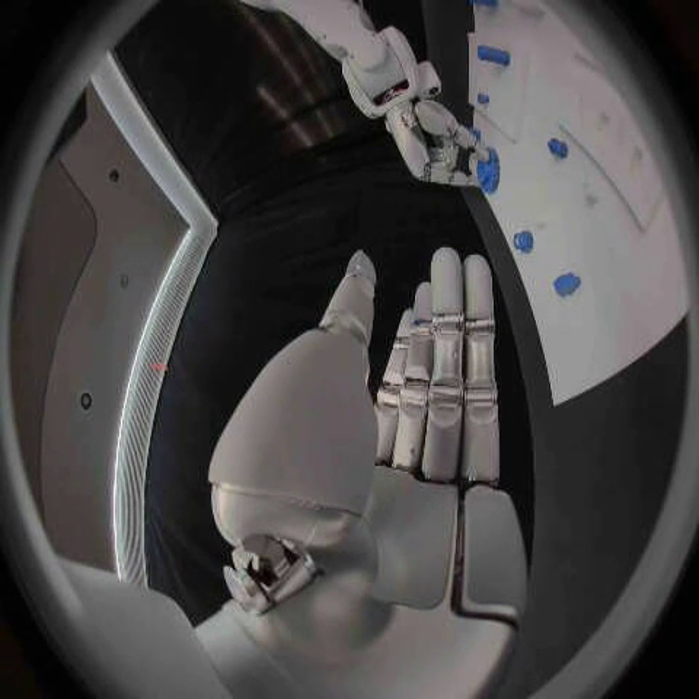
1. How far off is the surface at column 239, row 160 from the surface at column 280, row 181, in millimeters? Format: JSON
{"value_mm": 381}
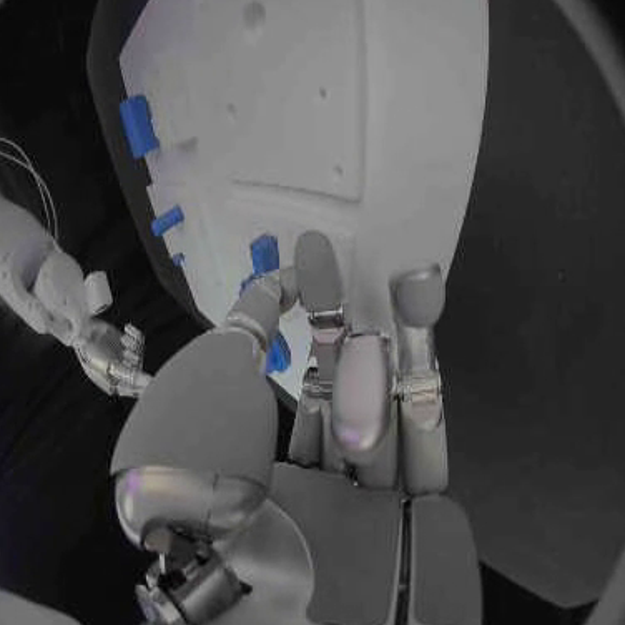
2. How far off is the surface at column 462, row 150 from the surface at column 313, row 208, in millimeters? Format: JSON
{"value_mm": 91}
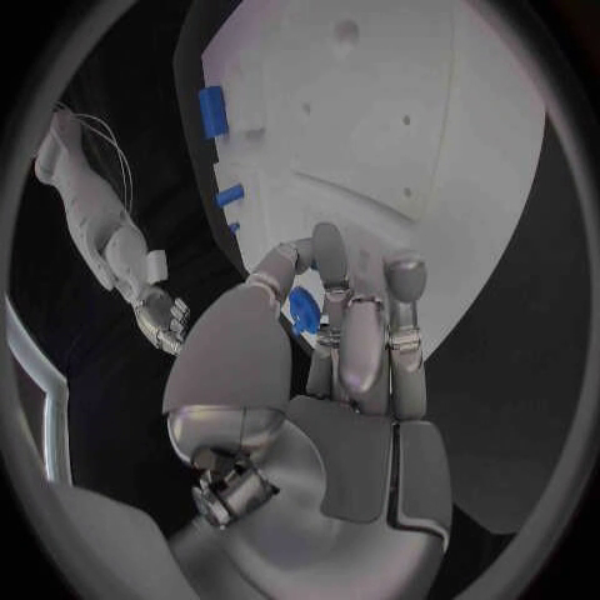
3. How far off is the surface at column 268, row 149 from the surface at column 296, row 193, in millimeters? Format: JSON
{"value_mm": 49}
